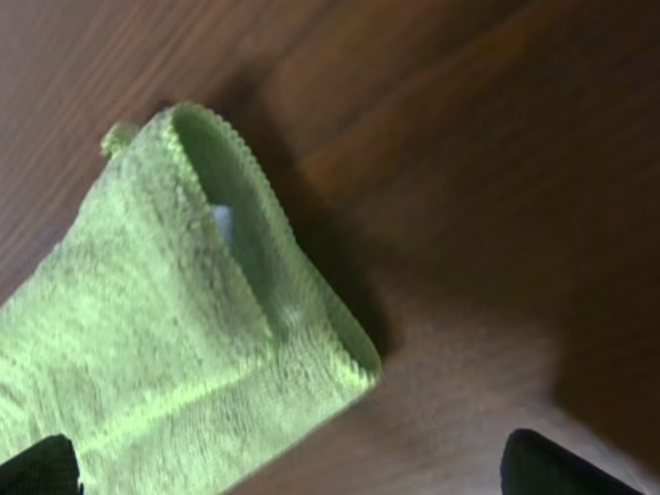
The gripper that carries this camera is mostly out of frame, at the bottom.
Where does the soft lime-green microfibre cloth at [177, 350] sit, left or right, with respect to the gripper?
left
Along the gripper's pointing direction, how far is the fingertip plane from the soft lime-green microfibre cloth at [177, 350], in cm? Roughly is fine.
roughly 5 centimetres
